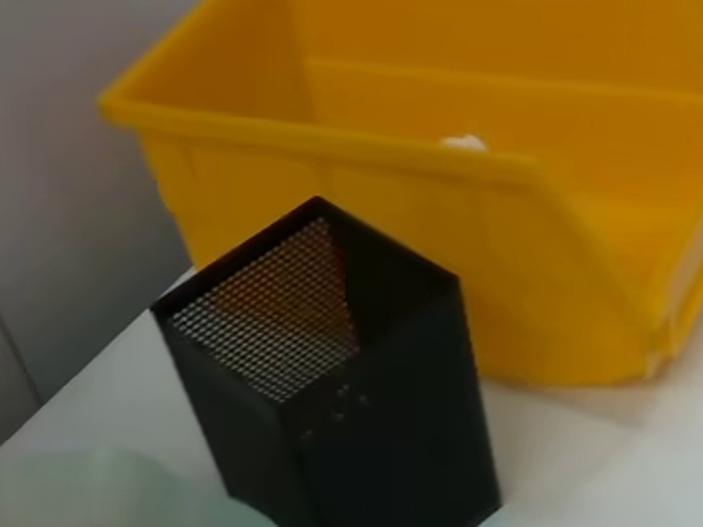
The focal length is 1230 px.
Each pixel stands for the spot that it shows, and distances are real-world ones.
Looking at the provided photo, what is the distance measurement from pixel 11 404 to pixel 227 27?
207mm

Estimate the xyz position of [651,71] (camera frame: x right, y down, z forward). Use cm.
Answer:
(11.8, -7.5, 50.6)

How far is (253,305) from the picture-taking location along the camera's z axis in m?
0.414

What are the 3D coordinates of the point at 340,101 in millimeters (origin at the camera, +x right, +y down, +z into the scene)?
(-5, -75, 579)

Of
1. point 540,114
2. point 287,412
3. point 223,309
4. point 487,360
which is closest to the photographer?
point 287,412

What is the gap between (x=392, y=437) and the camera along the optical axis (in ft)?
1.239

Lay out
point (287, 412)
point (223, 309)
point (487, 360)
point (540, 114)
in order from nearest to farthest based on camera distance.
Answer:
point (287, 412)
point (223, 309)
point (487, 360)
point (540, 114)

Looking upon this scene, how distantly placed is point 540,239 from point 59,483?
18.3 cm

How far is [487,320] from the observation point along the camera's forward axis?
459mm

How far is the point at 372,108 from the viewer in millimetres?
574

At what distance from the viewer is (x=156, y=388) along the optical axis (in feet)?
1.707

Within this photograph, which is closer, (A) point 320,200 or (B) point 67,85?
(A) point 320,200

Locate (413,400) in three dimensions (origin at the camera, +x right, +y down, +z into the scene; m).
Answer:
(0.019, 0.042, 0.376)

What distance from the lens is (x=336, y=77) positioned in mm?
573

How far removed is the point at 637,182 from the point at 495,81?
0.074m

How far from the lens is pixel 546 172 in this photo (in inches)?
15.43

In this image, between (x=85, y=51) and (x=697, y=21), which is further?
(x=85, y=51)

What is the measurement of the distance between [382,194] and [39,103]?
0.202 meters

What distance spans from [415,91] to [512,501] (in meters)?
0.204

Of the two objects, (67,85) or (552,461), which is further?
(67,85)

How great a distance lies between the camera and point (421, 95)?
1.836ft

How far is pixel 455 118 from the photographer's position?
559 millimetres

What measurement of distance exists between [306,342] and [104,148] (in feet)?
0.692
